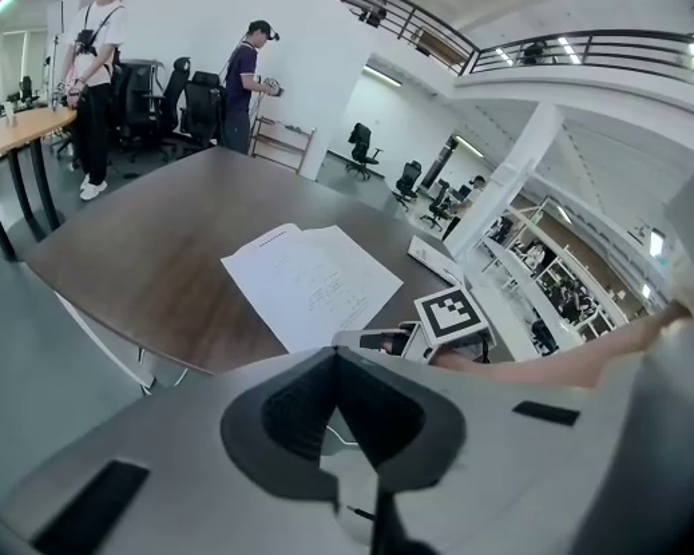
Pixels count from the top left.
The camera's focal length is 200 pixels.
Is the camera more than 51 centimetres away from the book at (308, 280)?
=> no
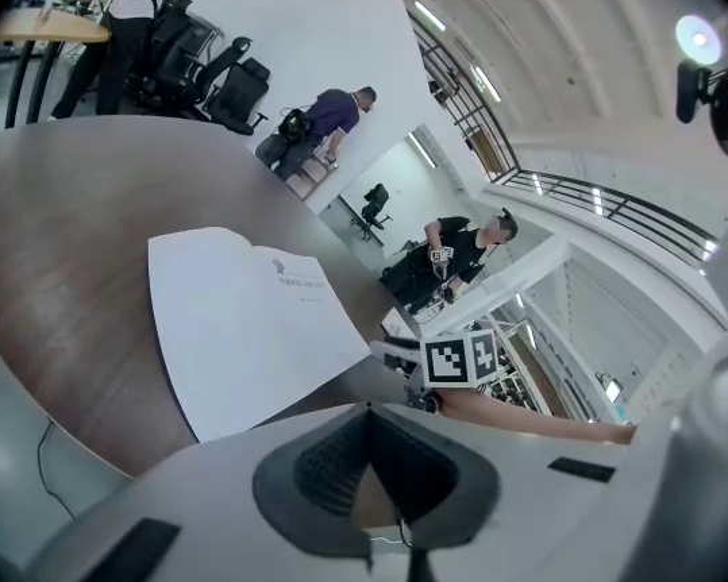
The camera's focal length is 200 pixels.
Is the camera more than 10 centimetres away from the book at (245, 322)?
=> yes
